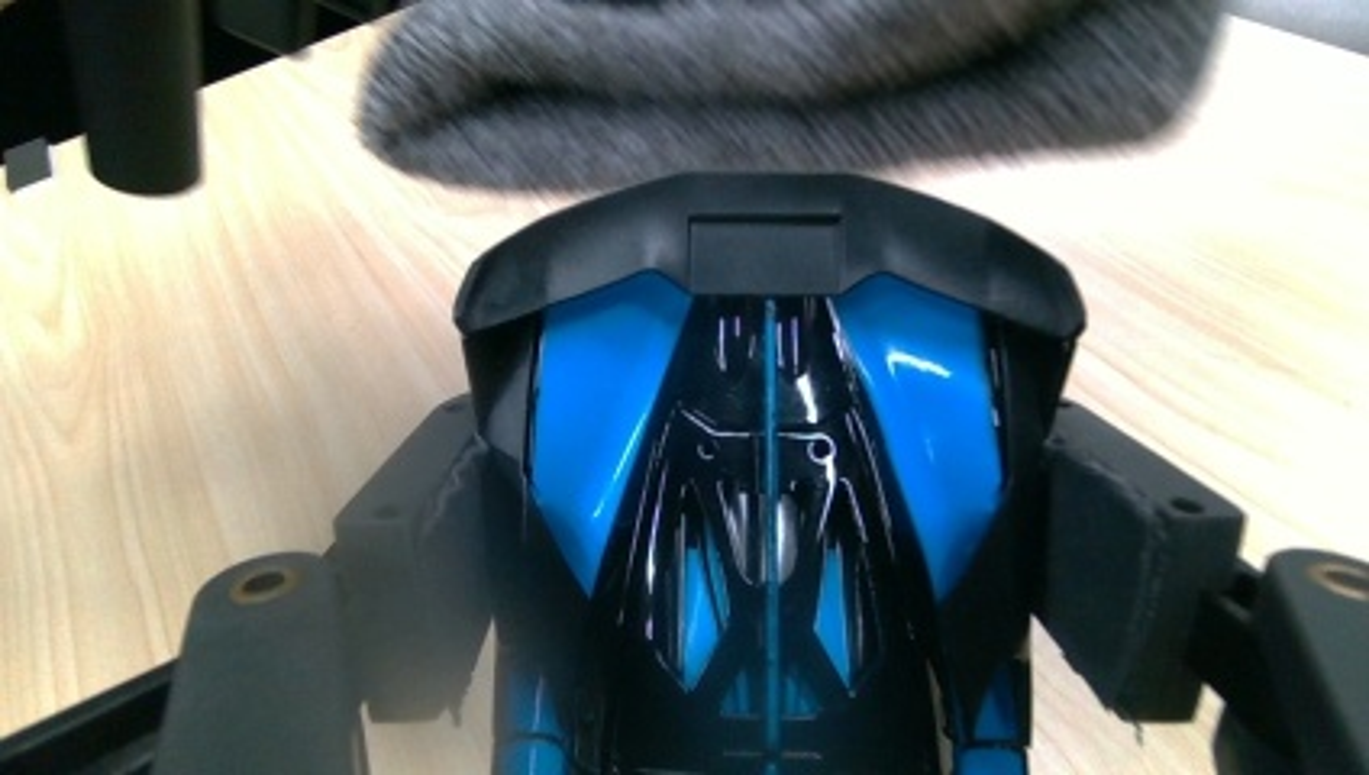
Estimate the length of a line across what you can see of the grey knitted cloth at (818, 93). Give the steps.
Physical span ~ 13.1 cm
Edges: (363, 93), (1189, 93)
Apparent span = 1189 - 363 = 826 px
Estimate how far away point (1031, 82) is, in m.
0.103
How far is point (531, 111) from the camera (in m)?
0.129
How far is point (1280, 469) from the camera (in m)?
0.198
